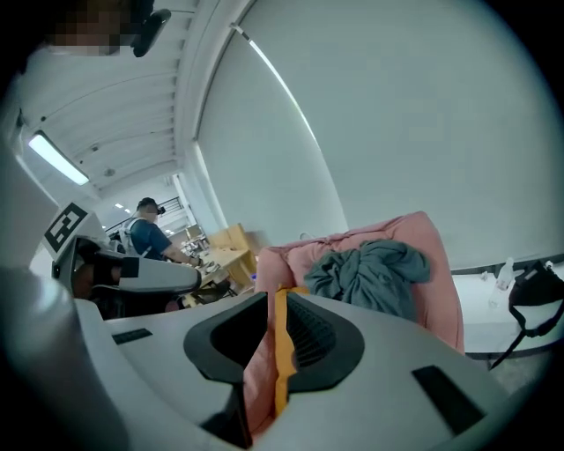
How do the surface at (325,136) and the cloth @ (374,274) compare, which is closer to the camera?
the cloth @ (374,274)
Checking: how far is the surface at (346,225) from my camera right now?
approximately 67.6 cm
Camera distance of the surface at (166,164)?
approximately 214.8 cm
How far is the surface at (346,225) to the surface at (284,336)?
approximately 59.3 cm
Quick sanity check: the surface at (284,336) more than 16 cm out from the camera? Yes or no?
yes
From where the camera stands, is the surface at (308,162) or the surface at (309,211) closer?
the surface at (308,162)
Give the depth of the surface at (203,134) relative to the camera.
approximately 147.0 cm
